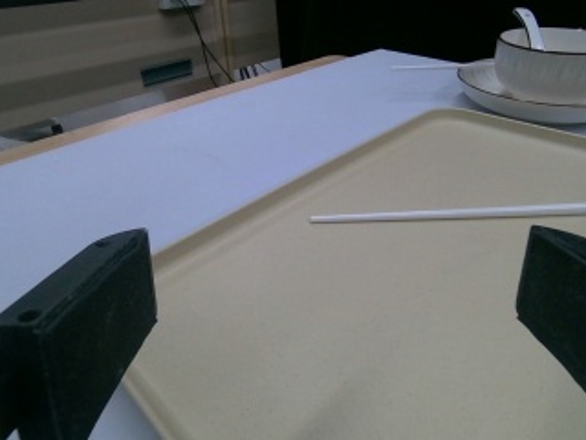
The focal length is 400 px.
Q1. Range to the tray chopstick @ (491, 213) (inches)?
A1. 10.3 inches

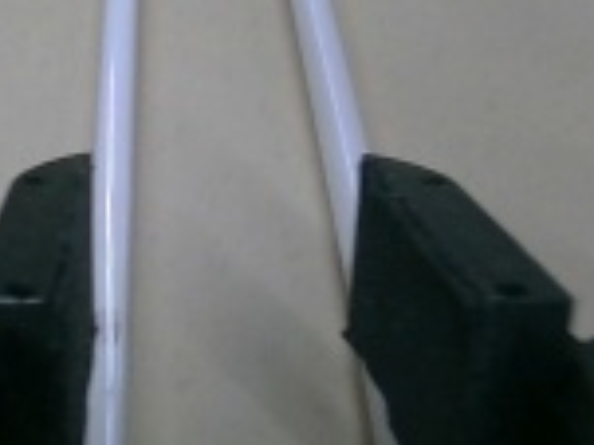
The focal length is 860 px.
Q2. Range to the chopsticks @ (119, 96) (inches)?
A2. 5.9 inches

